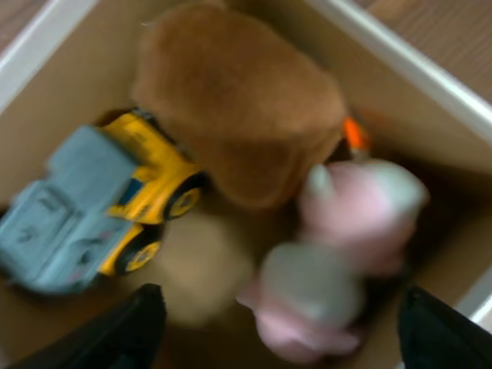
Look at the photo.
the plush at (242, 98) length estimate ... 99mm
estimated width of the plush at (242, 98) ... 65mm
